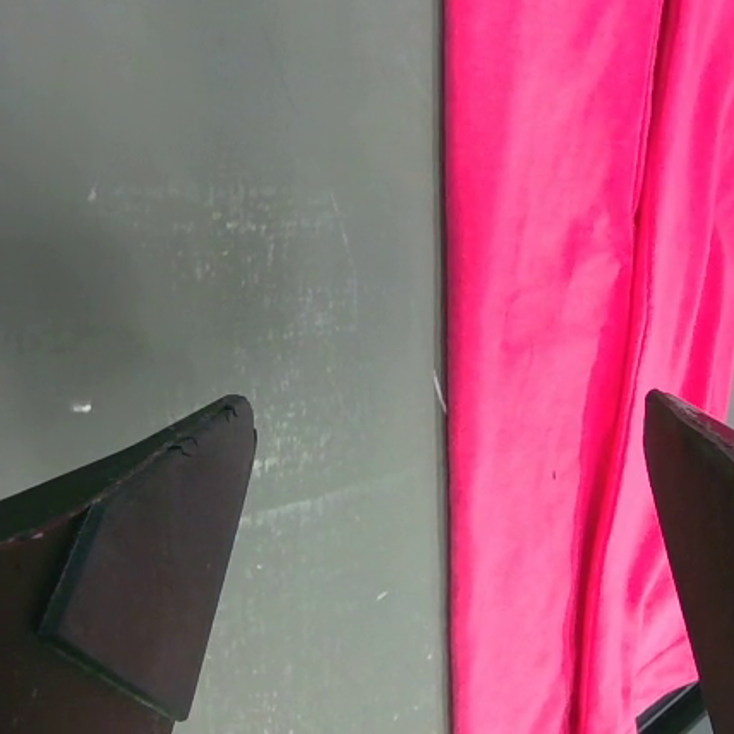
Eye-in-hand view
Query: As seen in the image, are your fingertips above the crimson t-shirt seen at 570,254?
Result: No.
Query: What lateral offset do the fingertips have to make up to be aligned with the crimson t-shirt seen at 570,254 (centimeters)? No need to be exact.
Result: Right 5 centimeters.
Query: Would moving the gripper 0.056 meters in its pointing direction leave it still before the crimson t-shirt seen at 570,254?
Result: Yes.
